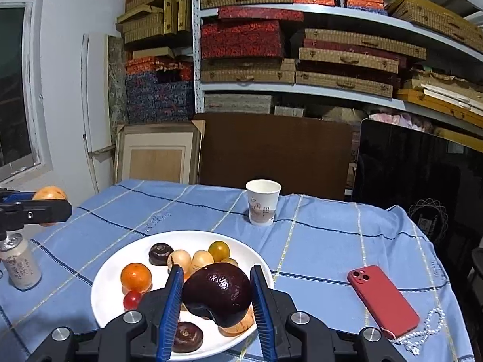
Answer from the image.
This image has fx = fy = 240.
> Is the width of the paper cup smaller than 5.1 in? Answer yes or no.
yes
> Which way, up or down in the image, would the red phone have to slide to end up at the paper cup?
up
> If someone slid the paper cup over to the dark maroon chestnut, would it travel up or down in the frame?
down
